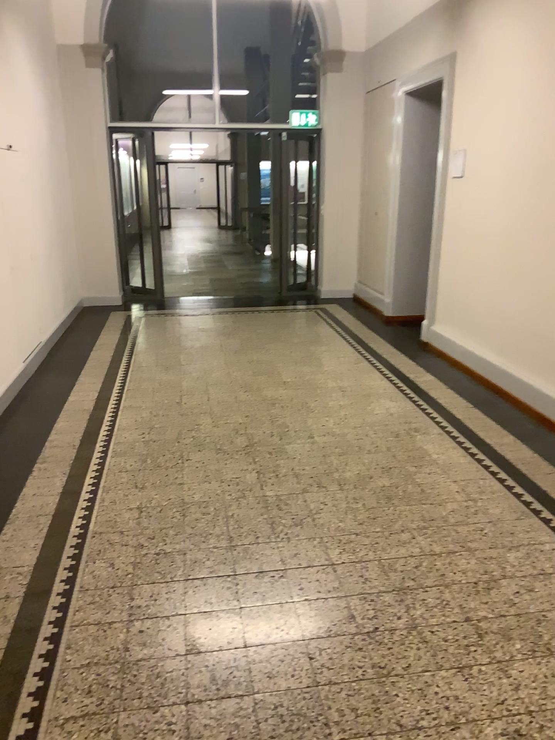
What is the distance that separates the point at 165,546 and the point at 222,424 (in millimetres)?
1372

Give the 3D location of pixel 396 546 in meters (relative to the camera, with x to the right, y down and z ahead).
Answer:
(0.51, 0.79, 2.63)

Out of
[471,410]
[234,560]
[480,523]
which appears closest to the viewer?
[234,560]

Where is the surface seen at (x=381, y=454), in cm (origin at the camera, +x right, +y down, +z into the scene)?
(61, 53, 354)

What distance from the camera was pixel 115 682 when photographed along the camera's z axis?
1910 mm

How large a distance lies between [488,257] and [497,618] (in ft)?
9.64

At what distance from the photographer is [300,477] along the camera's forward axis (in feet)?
10.7

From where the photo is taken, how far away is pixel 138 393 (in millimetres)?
4480

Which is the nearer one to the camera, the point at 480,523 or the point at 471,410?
the point at 480,523

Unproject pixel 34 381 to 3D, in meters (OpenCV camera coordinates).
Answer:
(-1.84, 0.15, 4.67)

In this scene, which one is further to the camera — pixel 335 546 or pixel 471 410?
pixel 471 410

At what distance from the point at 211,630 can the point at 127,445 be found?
1.70 m

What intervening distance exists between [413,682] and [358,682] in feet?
0.57

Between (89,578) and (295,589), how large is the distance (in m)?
0.81

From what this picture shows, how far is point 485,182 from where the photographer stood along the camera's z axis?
4430 mm

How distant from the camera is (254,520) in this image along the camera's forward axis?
2834mm

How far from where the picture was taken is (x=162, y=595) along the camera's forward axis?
2.31 meters

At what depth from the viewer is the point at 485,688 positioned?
74.5 inches

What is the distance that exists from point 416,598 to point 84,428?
2.40 meters

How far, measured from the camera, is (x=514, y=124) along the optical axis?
4.14 metres

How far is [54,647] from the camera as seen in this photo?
2.06 m

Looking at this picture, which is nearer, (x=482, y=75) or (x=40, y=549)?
(x=40, y=549)

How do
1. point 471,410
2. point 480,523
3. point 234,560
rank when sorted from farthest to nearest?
1. point 471,410
2. point 480,523
3. point 234,560
